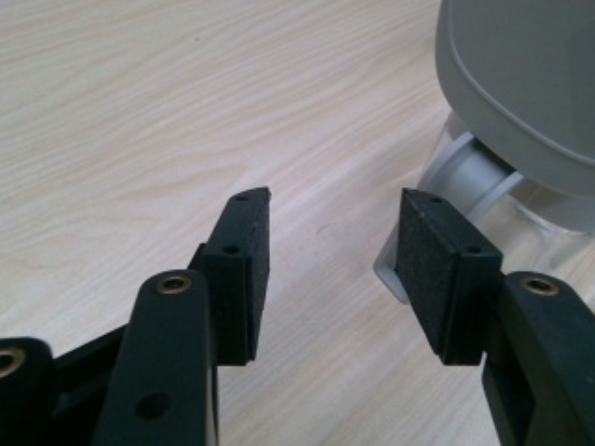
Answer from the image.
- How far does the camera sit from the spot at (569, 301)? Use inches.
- 2.7 inches.
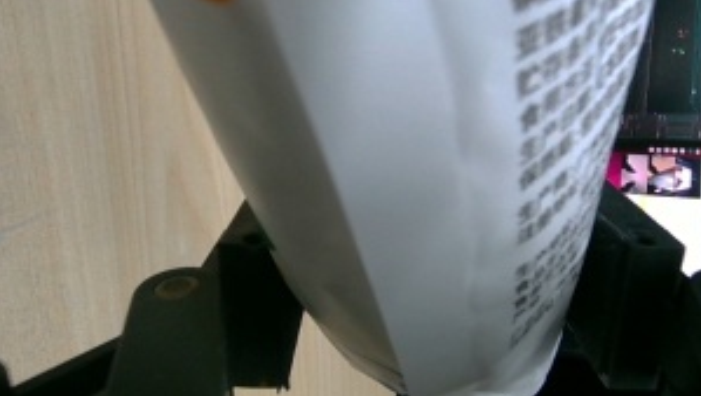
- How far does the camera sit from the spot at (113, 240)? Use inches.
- 7.3 inches.
